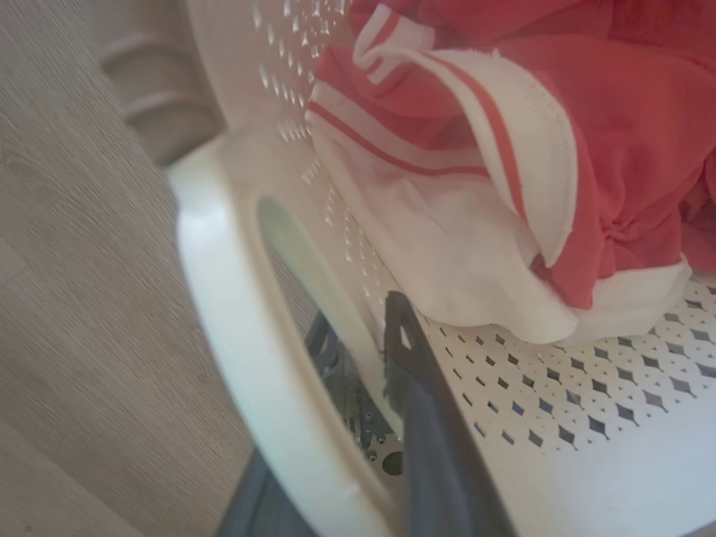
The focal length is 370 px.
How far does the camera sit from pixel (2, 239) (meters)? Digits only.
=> 0.385
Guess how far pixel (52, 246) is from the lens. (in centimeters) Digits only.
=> 39.0
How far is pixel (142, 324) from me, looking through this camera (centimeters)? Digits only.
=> 42.3
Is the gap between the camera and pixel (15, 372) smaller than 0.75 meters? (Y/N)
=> Y
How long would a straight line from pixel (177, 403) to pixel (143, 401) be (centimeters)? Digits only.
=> 4.0
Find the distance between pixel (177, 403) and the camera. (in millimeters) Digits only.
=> 461
